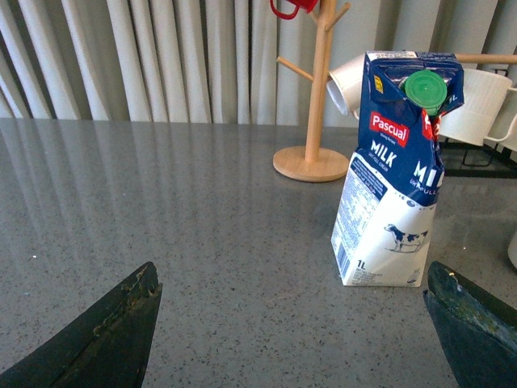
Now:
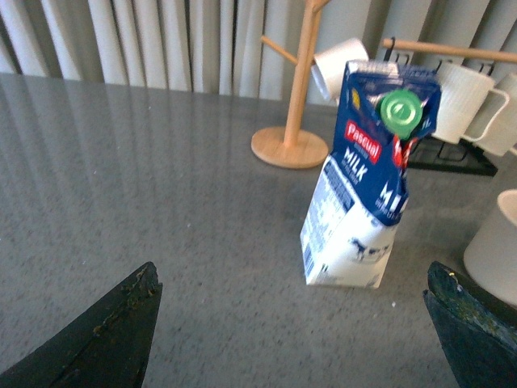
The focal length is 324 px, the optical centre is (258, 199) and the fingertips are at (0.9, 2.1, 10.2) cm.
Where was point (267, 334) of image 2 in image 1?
[307, 334]
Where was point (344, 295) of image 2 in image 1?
[384, 294]
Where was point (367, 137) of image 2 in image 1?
[392, 124]
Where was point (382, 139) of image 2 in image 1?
[409, 118]
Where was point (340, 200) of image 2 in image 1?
[371, 191]
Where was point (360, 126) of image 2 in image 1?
[384, 115]
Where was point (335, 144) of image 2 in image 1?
[360, 139]
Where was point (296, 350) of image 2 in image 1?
[340, 349]
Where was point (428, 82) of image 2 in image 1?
[448, 64]
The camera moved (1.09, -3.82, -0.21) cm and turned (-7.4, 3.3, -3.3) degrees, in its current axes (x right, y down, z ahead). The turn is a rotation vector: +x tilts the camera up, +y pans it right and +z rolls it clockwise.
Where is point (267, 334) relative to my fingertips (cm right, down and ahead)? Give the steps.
Same point in image 1: (307, 334)
Lens distortion: small
With the camera's turn undone = (307, 334) rotated by (7.4, -3.3, 3.3) degrees = (280, 288)
Parallax in y = 288 − 334 = -46 px
Pixels from centre = 288 − 199 = 89 px
Depth = (focal length × move down − pixels from centre × move ahead) ÷ parallax = (324 × (-3.82) − 89 × (-0.21)) ÷ (-46) = (-1237.68 − (-18.69)) ÷ (-46) = -1218.99 ÷ (-46) = 26.5 cm
Right of the camera = (x − centre x) × depth ÷ focal length = (267 − 258) × 26.5 ÷ 324 = 0.7 cm
Down from the camera = (y − centre y) × depth ÷ focal length = (334 − 199) × 26.5 ÷ 324 = 11.0 cm
From the fingertips = (right, down, depth) − fingertips = (0.7, 11.0, 26.5) − (0.9, 2.1, 10.2) = (-0.2, 8.9, 16.3) cm
If I closed now, would that point be between the fingertips? no
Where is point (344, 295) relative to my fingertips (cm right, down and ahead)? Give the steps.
Same point in image 1: (384, 294)
Lens distortion: small
With the camera's turn undone = (384, 294) rotated by (7.4, -3.3, 3.3) degrees = (355, 255)
Parallax in y = 255 − 295 = -40 px
Pixels from centre = 255 − 199 = 56 px
Depth = (focal length × move down − pixels from centre × move ahead) ÷ parallax = (324 × (-3.82) − 56 × (-0.21)) ÷ (-40) = (-1237.68 − (-11.76)) ÷ (-40) = -1225.92 ÷ (-40) = 30.6 cm
Right of the camera = (x − centre x) × depth ÷ focal length = (344 − 258) × 30.6 ÷ 324 = 8.1 cm
Down from the camera = (y − centre y) × depth ÷ focal length = (295 − 199) × 30.6 ÷ 324 = 9.1 cm
From the fingertips = (right, down, depth) − fingertips = (8.1, 9.1, 30.6) − (0.9, 2.1, 10.2) = (7.2, 7.0, 20.4) cm
If I closed now, would that point be between the fingertips? no
